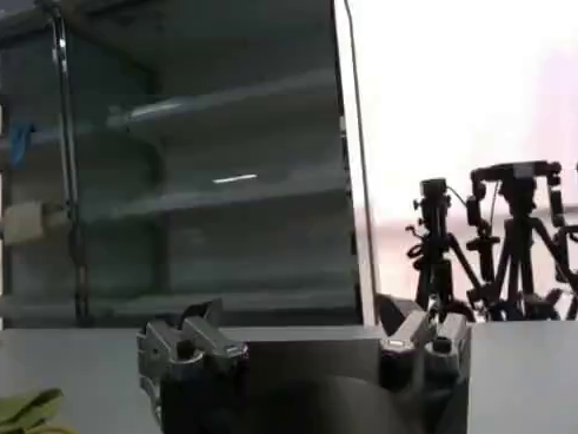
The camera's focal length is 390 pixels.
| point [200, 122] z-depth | 152.3 cm |
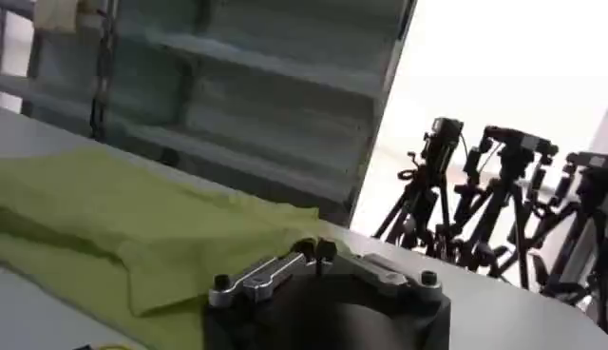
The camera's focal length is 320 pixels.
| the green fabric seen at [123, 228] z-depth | 34.1 cm |
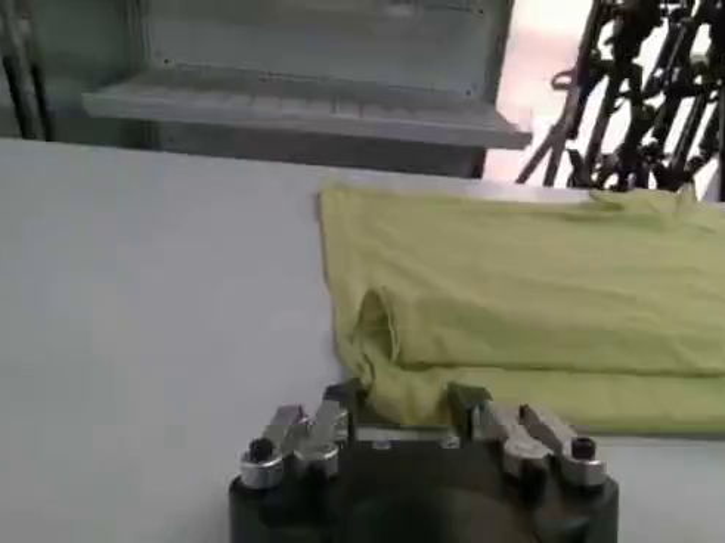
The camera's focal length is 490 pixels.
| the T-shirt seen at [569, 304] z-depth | 31.5 cm |
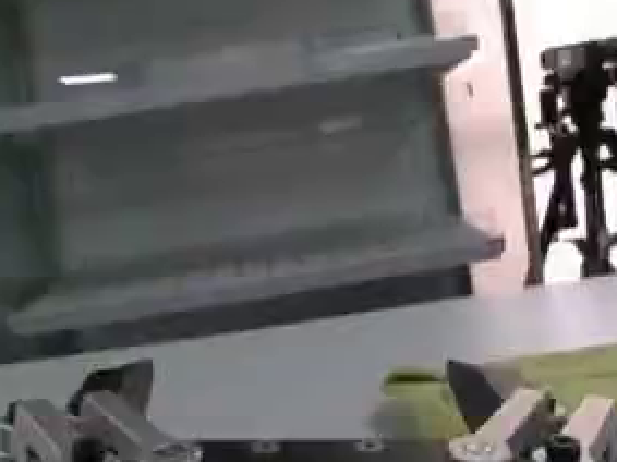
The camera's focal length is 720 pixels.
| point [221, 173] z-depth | 160.6 cm |
